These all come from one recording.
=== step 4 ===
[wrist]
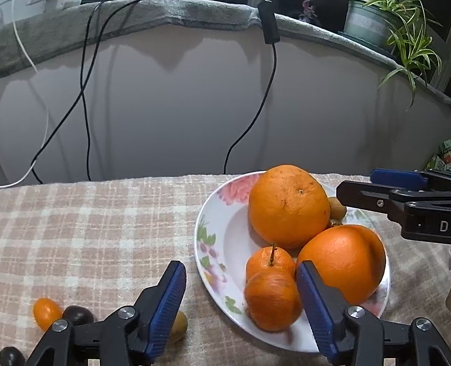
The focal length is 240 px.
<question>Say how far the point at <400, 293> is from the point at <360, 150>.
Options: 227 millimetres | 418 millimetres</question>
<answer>418 millimetres</answer>
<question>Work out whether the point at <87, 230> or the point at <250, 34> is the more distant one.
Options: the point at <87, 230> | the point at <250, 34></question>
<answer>the point at <250, 34></answer>
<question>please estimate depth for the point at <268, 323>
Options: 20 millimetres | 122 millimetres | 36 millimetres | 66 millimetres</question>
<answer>122 millimetres</answer>
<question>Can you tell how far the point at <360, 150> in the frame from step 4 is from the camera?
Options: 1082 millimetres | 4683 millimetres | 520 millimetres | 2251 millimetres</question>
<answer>520 millimetres</answer>
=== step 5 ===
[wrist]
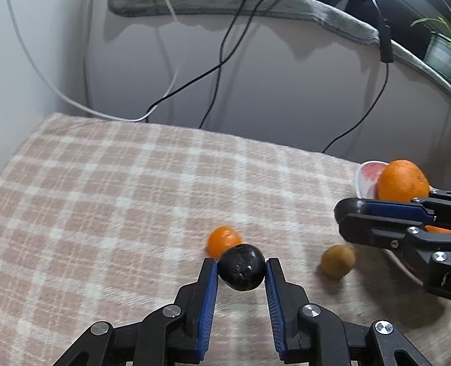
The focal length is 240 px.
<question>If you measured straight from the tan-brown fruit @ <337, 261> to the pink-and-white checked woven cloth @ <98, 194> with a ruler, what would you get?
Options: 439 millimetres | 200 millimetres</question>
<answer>200 millimetres</answer>
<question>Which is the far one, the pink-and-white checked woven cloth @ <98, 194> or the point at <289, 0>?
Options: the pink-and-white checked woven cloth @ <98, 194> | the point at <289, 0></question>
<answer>the point at <289, 0></answer>
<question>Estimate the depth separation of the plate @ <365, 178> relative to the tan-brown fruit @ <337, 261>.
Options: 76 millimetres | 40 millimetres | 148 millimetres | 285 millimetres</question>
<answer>76 millimetres</answer>
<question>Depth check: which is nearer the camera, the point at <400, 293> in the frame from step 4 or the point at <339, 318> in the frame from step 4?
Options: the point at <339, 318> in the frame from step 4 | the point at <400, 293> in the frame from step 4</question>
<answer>the point at <339, 318> in the frame from step 4</answer>
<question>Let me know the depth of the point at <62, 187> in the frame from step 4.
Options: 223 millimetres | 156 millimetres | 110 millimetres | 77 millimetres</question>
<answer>223 millimetres</answer>
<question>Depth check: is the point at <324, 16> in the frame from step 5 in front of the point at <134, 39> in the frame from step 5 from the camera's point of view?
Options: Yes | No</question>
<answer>Yes</answer>
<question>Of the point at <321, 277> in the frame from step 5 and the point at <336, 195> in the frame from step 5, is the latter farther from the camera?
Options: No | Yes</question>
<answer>Yes</answer>
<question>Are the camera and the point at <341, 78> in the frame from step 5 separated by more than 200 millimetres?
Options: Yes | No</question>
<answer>Yes</answer>
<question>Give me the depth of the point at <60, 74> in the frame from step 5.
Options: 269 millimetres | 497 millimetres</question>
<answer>269 millimetres</answer>
